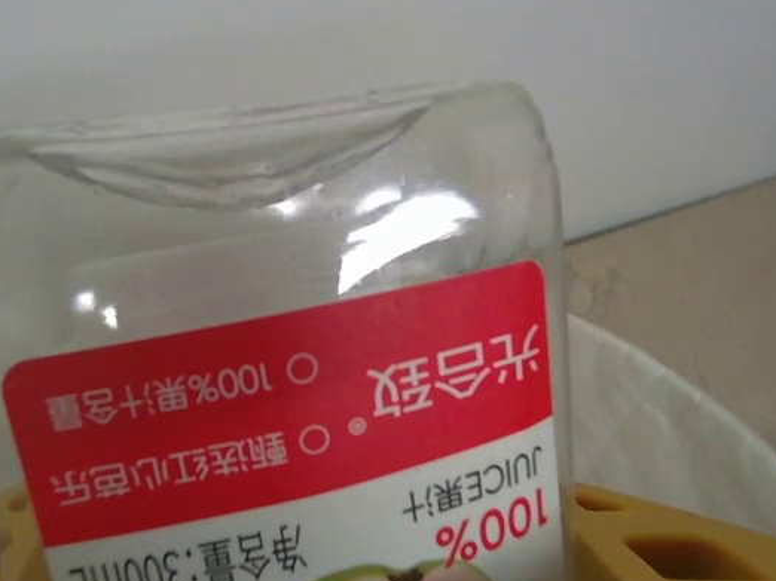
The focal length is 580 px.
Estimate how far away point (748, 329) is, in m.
0.533
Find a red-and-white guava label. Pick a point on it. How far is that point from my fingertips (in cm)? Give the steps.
Where the fingertips would meet: pixel (318, 500), depth ≈ 9.4 cm
Red-and-white guava label: pixel (338, 452), depth ≈ 5.1 cm
Forward = object depth − fingertip depth = 5.1 − 9.4 = -4.3 cm
Right of the fingertips ≈ 0.1 cm
Down from the fingertips ≈ -2.0 cm
Distance = √(forward² + right² + down²) = √((-4.3)² + 0.1² + (-2.0)²) = 4.7 cm
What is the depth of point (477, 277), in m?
0.052
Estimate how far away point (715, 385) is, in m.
0.498
